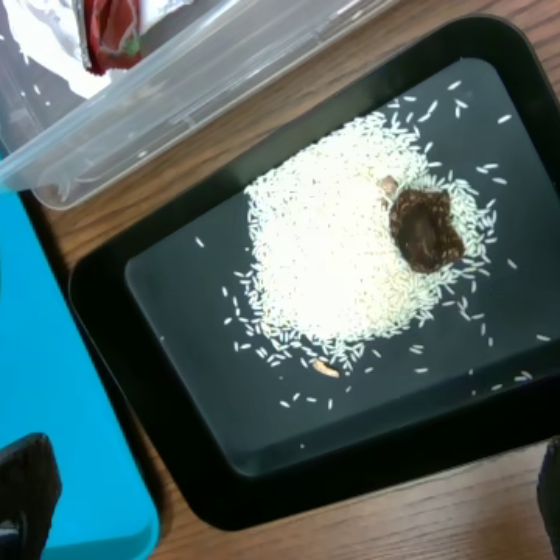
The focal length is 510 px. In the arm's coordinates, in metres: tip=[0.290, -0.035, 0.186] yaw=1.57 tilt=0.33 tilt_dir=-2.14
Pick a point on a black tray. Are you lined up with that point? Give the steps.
Black tray: pixel (263, 461)
Where the gripper would land: (395, 258)
Offset right in the picture ≈ -0.078 m
Offset up in the picture ≈ -0.142 m
Picture right, in the arm's axes = (cos(yaw), sin(yaw)) = (cos(1.57), sin(1.57)) = (0.001, 1.000)
Picture up, in the arm's axes = (-sin(yaw), cos(yaw)) = (-1.000, 0.001)
Move = offset right · picture right + offset up · picture up = -0.078 · (0.001, 1.000) + (-0.142) · (-1.000, 0.001) = (0.142, -0.078) m
Target = tip + move = (0.290, -0.035) + (0.142, -0.078) = (0.432, -0.113) m
Length of the move = √(0.142² + (-0.078)²) = 0.162 m
Lined up (within 0.02 m)? 0.162 ≥ 0.02, so no
